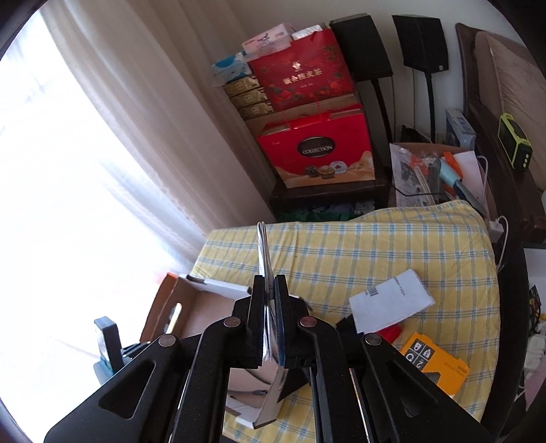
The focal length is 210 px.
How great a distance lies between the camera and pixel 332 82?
1.551 ft

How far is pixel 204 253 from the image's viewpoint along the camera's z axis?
48.3 cm

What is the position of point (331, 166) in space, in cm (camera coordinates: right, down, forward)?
(20.3, -19.2, 62.8)

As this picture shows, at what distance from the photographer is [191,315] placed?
0.38 meters

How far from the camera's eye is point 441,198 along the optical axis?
1.403 feet

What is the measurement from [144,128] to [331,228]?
438 millimetres

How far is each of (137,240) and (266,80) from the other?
1.985 ft

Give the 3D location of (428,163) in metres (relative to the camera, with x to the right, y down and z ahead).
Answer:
(0.495, -0.196, 0.490)

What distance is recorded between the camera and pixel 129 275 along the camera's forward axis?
0.51m

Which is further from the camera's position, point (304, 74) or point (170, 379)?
point (304, 74)

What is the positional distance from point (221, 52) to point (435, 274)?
826 mm

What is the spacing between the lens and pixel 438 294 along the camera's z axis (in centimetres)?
21.1

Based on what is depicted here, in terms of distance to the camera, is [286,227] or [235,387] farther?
[286,227]

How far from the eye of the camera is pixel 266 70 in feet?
1.65

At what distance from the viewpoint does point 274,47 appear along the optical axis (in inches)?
17.03

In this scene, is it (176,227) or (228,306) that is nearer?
(228,306)

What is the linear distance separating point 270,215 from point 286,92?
0.43m

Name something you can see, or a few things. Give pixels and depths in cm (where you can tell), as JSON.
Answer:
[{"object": "checked cloth", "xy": [341, 259], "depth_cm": 32.2}, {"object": "booklet", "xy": [264, 259]}]
